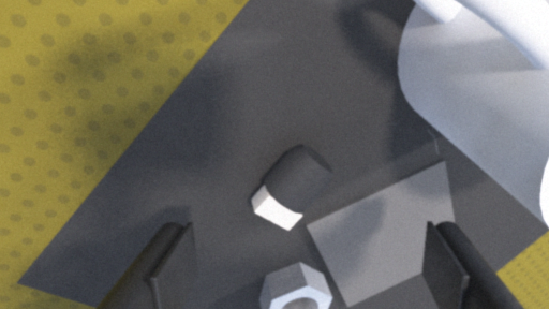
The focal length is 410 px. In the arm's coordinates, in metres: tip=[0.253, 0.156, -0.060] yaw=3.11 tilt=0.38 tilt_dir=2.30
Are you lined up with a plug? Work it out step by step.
Plug: pixel (293, 186)
Where the gripper would land: (293, 204)
Error right in the image ≈ 0.001 m
Error up in the image ≈ 0.008 m
Image right, in the arm's axes = (cos(yaw), sin(yaw)) = (cos(3.11), sin(3.11)) = (-1.000, 0.032)
Image up, in the arm's axes = (-sin(yaw), cos(yaw)) = (-0.032, -1.000)
Move = error right × image right + error up × image up = 0.001 × (-1.000, 0.032) + 0.008 × (-0.032, -1.000) = (-0.001, -0.008) m
New position = tip + move = (0.253, 0.156) + (-0.001, -0.008) = (0.252, 0.148) m
Length of the move = √((-0.001)² + (-0.008)²) = 0.008 m
Lined up (within 0.02 m)? 0.008 < 0.02, so yes
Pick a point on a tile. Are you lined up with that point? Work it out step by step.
Tile: pixel (382, 232)
Where the gripper would land: (293, 204)
Error right in the image ≈ 0.051 m
Error up in the image ≈ -0.041 m
Image right, in the arm's axes = (cos(yaw), sin(yaw)) = (cos(3.11), sin(3.11)) = (-1.000, 0.032)
Image up, in the arm's axes = (-sin(yaw), cos(yaw)) = (-0.032, -1.000)
Move = error right × image right + error up × image up = 0.051 × (-1.000, 0.032) + (-0.041) × (-0.032, -1.000) = (-0.050, 0.043) m
New position = tip + move = (0.253, 0.156) + (-0.050, 0.043) = (0.203, 0.199) m
Length of the move = √((-0.050)² + 0.043²) = 0.066 m
Lined up (within 0.02 m)? 0.066 ≥ 0.02, so no
